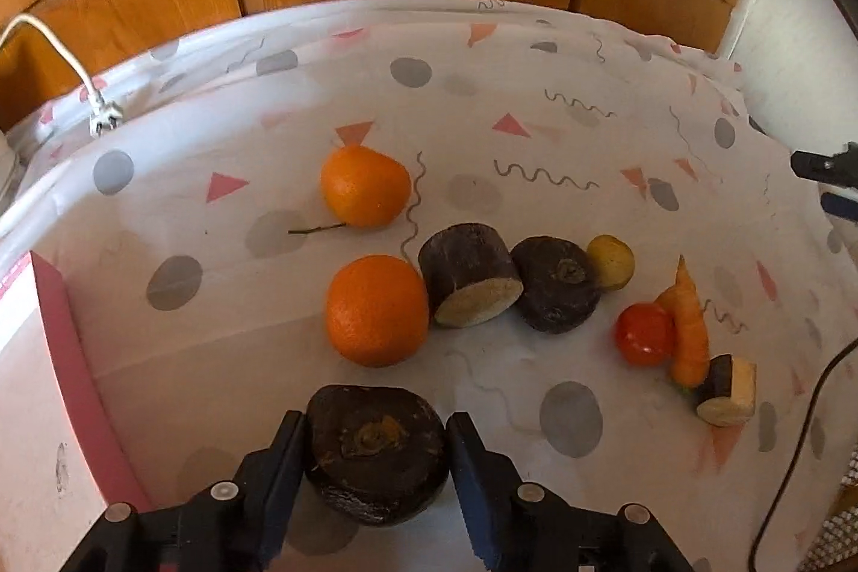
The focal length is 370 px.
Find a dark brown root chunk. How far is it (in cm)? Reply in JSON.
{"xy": [377, 460], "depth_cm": 10.0}
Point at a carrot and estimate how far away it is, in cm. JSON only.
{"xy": [688, 325], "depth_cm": 11.6}
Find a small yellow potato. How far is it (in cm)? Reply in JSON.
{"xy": [610, 261], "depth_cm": 14.1}
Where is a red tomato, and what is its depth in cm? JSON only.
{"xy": [644, 335], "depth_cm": 12.6}
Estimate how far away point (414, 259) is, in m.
0.163
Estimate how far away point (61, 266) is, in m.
0.166
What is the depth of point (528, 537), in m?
0.063
